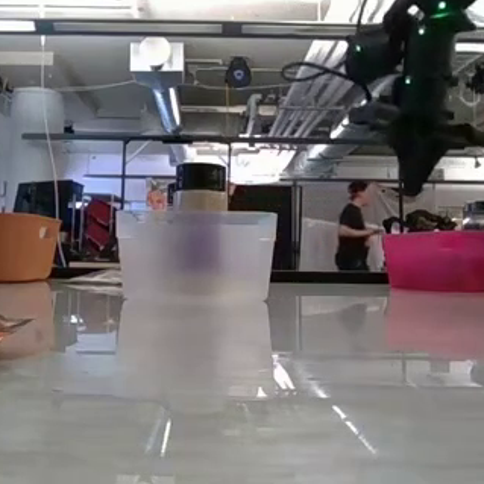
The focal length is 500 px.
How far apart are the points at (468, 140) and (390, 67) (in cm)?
13.7
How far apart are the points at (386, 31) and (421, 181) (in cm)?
20.1
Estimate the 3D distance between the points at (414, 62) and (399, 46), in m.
0.053
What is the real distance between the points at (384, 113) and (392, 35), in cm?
14.2
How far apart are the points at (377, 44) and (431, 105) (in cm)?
11.1
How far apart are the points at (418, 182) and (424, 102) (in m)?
0.096
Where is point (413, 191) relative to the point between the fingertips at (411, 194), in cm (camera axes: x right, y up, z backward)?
-0.2, 0.3, 0.9
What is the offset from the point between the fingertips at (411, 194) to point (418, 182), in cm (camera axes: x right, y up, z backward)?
0.3, 1.4, 1.2
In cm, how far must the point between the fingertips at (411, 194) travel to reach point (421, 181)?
2.1
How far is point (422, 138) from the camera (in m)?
0.576
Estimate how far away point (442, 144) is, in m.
0.590
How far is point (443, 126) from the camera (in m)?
0.618
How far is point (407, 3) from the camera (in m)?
0.594
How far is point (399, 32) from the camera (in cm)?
62.2
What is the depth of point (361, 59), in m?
0.648
